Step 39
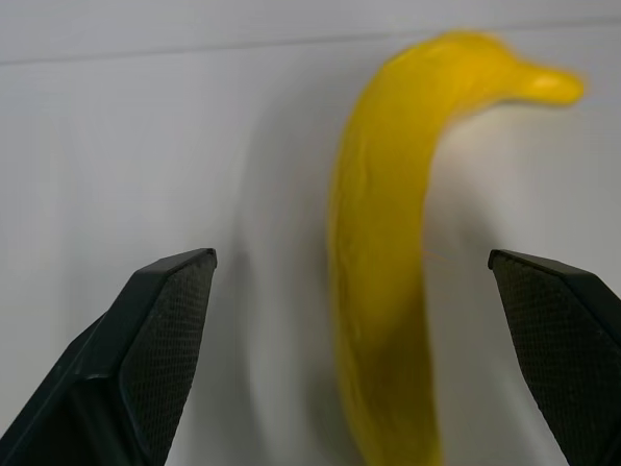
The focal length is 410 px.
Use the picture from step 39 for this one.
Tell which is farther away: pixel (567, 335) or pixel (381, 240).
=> pixel (381, 240)
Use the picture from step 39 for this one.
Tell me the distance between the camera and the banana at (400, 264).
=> 9.3 cm
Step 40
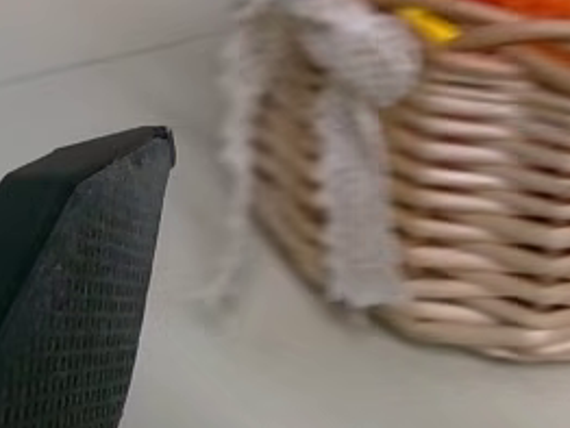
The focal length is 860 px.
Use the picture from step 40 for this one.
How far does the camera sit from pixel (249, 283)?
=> 26.4 cm
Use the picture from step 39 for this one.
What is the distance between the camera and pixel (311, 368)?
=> 10.9 cm
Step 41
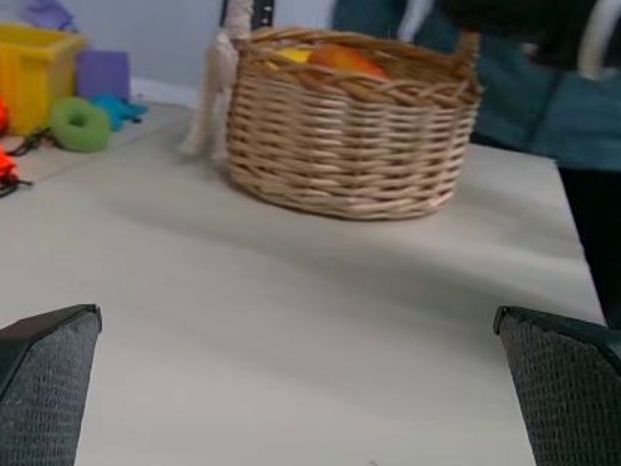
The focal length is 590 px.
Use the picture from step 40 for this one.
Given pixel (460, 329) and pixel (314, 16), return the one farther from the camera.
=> pixel (460, 329)
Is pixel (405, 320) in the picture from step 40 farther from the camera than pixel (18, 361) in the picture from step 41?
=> yes
